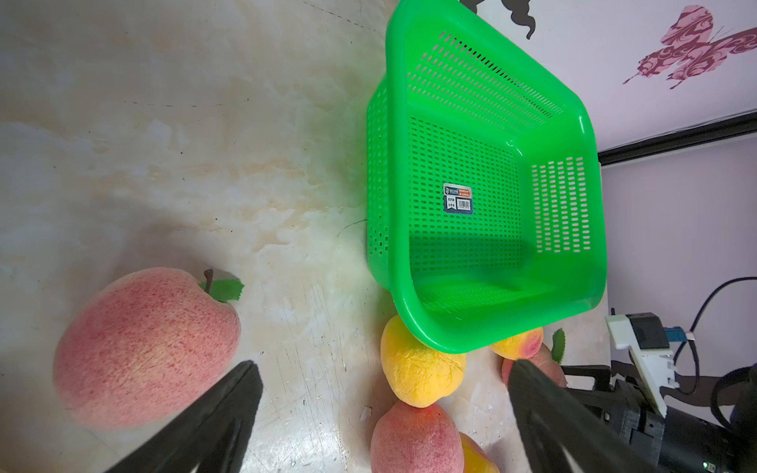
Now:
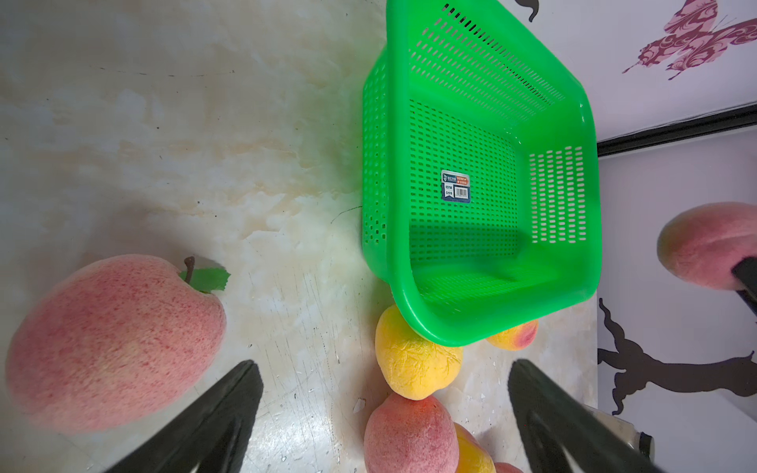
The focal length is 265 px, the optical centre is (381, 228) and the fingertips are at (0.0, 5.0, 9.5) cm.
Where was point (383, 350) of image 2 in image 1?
[387, 358]
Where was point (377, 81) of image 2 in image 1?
[379, 103]
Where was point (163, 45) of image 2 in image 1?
[186, 80]
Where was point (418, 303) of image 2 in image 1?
[419, 311]
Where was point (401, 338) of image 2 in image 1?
[404, 346]
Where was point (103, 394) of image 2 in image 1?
[135, 392]
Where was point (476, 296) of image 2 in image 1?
[478, 305]
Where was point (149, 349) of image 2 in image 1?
[175, 352]
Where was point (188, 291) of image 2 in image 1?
[208, 300]
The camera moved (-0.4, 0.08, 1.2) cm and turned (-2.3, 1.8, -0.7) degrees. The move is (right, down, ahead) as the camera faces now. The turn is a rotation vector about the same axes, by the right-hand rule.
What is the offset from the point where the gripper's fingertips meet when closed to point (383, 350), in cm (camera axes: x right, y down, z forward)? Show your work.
Match in image 1: (387, 358)
Lens distortion: small
With the camera's turn undone = (387, 358) rotated by (2.3, -1.8, 0.7) degrees = (377, 345)
Parallax in x = 377 - 383 = -6 px, too small to triangulate
Depth: about 21.6 cm
Right of the camera: about 0.1 cm
Down from the camera: about 9.3 cm
From the fingertips = (right, down, depth) - fingertips = (0.1, 9.3, 21.6) - (0.0, 5.0, 9.5) = (0.1, 4.3, 12.1) cm
Would closing now pinch that exact spot? no
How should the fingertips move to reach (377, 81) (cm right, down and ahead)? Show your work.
Match in image 1: (379, 103)
Lens distortion: small
With the camera's turn undone = (379, 103) rotated by (2.3, -1.8, 0.7) degrees = (372, 90)
Parallax in y = 90 - 81 = 9 px, too small to triangulate
Depth: about 21.6 cm
Right of the camera: about -0.3 cm
Down from the camera: about -11.2 cm
From the fingertips = (right, down, depth) - fingertips = (-0.3, -11.2, 21.6) - (0.0, 5.0, 9.5) = (-0.3, -16.2, 12.1) cm
Would closing now pinch that exact spot? no
